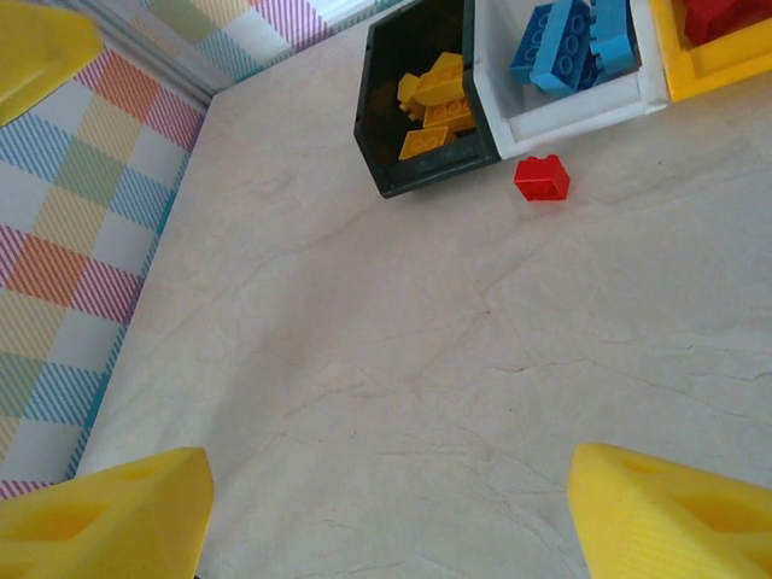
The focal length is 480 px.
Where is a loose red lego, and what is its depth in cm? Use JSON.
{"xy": [542, 177], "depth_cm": 35.1}
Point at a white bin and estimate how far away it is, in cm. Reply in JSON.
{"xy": [579, 115], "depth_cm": 34.1}
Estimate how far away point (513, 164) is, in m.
0.411
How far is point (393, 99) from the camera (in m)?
0.483
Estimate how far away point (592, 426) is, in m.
0.301
